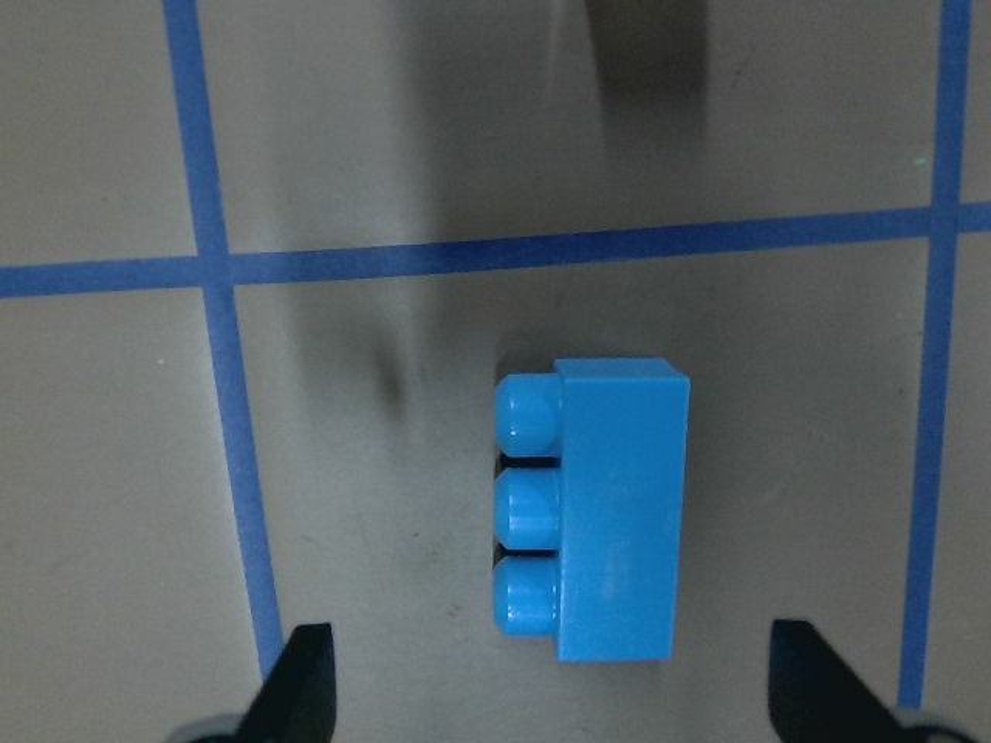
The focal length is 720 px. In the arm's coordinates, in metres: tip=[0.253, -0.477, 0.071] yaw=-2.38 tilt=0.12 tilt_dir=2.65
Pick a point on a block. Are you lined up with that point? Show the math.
Block: at (586, 522)
Going straight down, the gripper lands at: (537, 544)
Error right in the image ≈ 0.012 m
Error up in the image ≈ 0.009 m
Image right, in the arm's axes = (cos(yaw), sin(yaw)) = (cos(-2.38), sin(-2.38)) = (-0.724, -0.690)
Image up, in the arm's axes = (-sin(yaw), cos(yaw)) = (0.690, -0.724)
Move = error right * image right + error up * image up = 0.012 * (-0.724, -0.690) + 0.009 * (0.690, -0.724) = (-0.002, -0.015) m
Target = tip + move = (0.253, -0.477) + (-0.002, -0.015) = (0.251, -0.492) m
Distance to move = sqrt((-0.002)^2 + (-0.015)^2) = 0.015 m
Lined up (within 0.02 m)? 0.015 < 0.02, so yes
